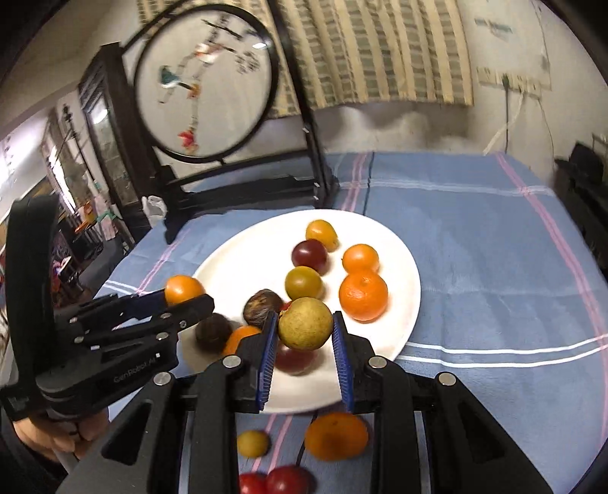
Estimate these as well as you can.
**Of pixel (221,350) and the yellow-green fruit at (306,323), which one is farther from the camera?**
pixel (221,350)

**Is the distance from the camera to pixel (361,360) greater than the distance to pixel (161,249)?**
No

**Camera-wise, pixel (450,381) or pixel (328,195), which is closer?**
pixel (450,381)

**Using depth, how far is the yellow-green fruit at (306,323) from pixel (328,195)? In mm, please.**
286

